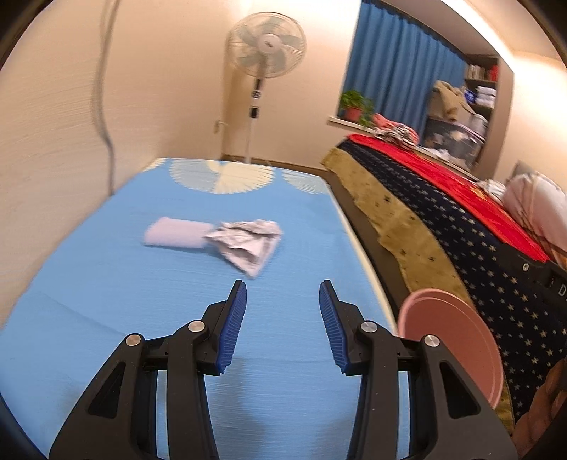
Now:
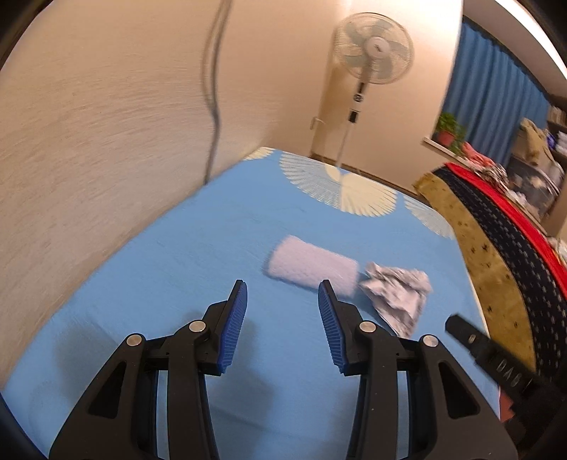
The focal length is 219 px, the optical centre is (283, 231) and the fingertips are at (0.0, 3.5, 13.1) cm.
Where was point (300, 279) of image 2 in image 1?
[167, 242]
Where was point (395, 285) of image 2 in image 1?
[237, 233]
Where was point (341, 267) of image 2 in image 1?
[196, 229]
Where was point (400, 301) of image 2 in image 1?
[240, 243]
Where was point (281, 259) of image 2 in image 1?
[154, 233]
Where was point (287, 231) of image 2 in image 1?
[163, 215]
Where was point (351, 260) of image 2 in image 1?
[206, 223]
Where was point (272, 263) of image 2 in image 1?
[147, 236]
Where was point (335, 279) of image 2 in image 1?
[189, 237]
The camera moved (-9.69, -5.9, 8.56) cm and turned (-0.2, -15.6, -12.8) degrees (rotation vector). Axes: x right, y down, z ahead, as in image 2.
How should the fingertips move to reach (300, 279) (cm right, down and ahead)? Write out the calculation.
Match in image 1: (167, 242)
Lens distortion: too large to triangulate
Depth ≈ 20.6 cm
Right of the camera = (x - centre x) × depth / focal length = (300 - 283) × 20.6 / 219 = 1.6 cm
Down from the camera = (y - centre y) × depth / focal length = (279 - 231) × 20.6 / 219 = 4.5 cm
Offset = (right, down, depth) - fingertips = (1.6, 4.5, 20.6) - (0.0, 3.5, 13.1) = (1.6, 1.0, 7.5) cm
Between the fingers? no
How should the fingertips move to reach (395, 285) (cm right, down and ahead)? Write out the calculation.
Match in image 1: (237, 233)
Lens distortion: too large to triangulate
Depth ≈ 20.6 cm
Right of the camera ≈ 11.9 cm
Down from the camera ≈ 5.7 cm
Offset = (right, down, depth) - fingertips = (11.9, 5.7, 20.6) - (0.0, 3.5, 13.1) = (11.9, 2.2, 7.5) cm
Between the fingers? no
